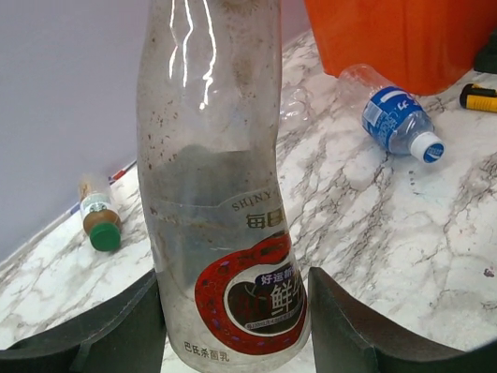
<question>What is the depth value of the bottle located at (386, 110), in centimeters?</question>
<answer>44.1 centimeters</answer>
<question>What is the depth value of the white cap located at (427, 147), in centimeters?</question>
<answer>40.0 centimeters</answer>
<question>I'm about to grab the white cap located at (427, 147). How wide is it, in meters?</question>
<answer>0.034 meters</answer>
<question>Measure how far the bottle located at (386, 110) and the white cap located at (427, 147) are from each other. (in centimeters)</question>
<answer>7.5 centimeters</answer>
